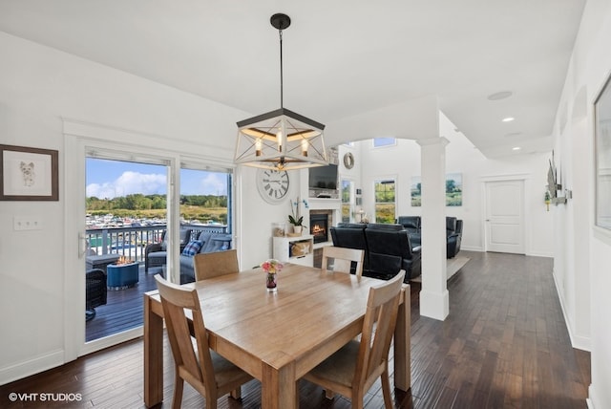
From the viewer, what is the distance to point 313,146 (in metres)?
2.06

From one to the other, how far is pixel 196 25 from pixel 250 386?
2.69m

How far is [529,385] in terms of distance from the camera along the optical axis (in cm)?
202

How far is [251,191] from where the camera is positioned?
393 centimetres

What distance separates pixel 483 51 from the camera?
2334 millimetres

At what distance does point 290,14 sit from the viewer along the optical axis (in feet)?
6.14

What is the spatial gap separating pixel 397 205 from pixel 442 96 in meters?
5.80

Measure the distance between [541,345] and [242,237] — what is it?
3.46 meters

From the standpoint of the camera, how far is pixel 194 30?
2.03 meters

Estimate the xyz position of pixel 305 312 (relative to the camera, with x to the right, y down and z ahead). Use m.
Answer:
(0.00, 0.61, 1.56)

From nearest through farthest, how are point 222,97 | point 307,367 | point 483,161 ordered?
point 307,367, point 222,97, point 483,161

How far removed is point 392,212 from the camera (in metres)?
8.89

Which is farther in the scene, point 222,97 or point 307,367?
point 222,97

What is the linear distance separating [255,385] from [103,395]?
1.07 m

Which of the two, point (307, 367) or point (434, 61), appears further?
point (434, 61)

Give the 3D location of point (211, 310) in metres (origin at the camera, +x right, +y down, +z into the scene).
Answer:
(-0.55, 0.62, 1.60)

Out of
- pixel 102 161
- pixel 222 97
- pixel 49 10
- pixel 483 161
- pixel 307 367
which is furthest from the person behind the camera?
pixel 483 161

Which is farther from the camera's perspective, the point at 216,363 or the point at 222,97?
the point at 222,97

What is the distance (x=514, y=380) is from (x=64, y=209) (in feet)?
12.9

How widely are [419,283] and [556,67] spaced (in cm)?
339

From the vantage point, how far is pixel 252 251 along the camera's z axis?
3922 millimetres

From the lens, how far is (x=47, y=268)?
2285mm

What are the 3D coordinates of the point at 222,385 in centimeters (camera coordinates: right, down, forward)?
(-43, 93, 141)
